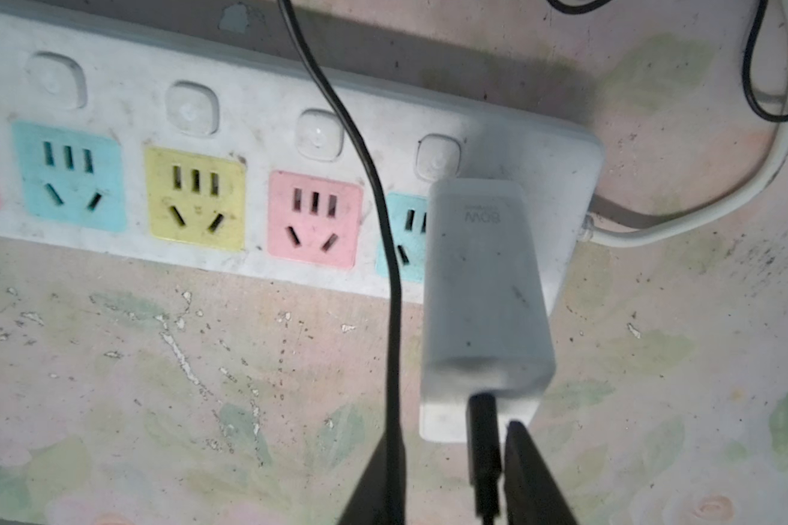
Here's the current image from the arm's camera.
[request] Would moving the white adapter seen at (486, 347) rightward in the camera view bring it horizontally closer to the power strip?
[A] no [B] yes
[reply] A
[request] Shifting the gripper to the camera's right: is that moving closer to the power strip?
[A] yes [B] no
[reply] B
[request] Compared with the power strip, does the white adapter need the focus ring turned more toward minimum focus?
[A] no [B] yes
[reply] B
[request] At a constant speed, which of the power strip or the white adapter would the camera reach later if heading straight for it?
[A] the white adapter [B] the power strip
[reply] B
